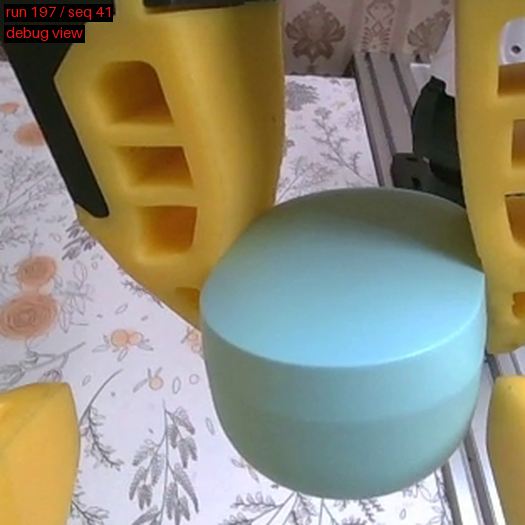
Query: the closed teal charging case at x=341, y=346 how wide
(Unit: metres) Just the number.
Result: 0.036
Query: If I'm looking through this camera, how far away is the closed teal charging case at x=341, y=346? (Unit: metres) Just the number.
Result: 0.077
